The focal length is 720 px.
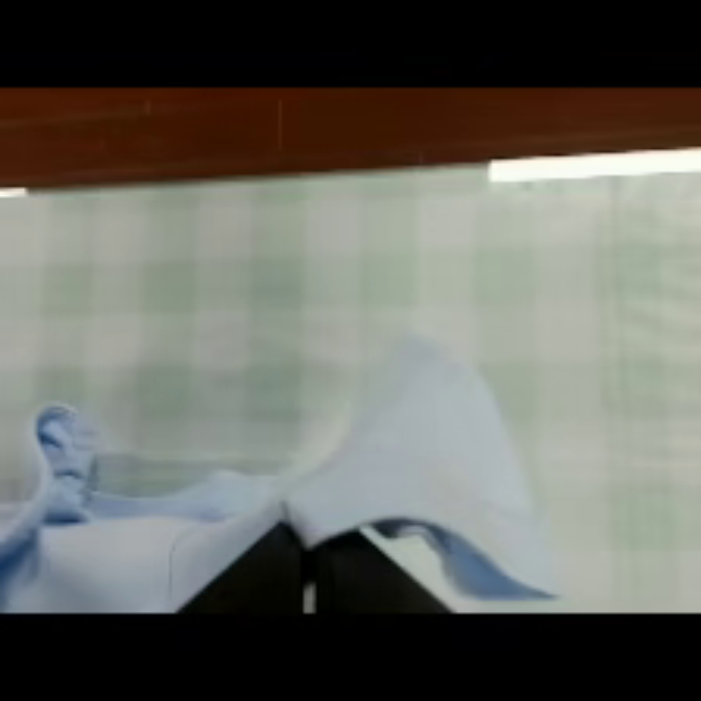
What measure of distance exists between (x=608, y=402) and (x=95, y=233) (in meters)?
0.369

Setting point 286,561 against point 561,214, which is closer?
point 286,561

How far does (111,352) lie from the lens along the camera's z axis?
501mm

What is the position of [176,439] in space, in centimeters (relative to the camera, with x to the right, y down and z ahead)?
(-8.6, 3.4, 48.2)

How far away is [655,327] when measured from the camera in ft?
1.477

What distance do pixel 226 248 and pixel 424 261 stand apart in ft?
0.449

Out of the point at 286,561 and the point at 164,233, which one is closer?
the point at 286,561

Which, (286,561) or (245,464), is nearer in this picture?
(286,561)

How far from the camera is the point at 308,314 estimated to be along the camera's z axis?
0.485m

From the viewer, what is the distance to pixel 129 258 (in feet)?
1.682

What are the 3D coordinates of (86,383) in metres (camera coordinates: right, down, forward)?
(-0.152, -0.004, 0.499)

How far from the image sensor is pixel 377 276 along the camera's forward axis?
1.582 ft

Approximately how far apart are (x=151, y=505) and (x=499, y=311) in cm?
25.8

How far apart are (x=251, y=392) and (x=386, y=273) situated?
0.396ft

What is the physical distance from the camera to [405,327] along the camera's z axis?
1.552 ft

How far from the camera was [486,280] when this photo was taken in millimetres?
471

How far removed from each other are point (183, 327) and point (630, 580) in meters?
0.325

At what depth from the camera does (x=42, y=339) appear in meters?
0.511

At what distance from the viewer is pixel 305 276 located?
0.490 metres

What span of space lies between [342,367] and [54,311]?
212mm

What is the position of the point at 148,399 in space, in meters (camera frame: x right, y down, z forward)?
(-0.106, 0.006, 0.490)
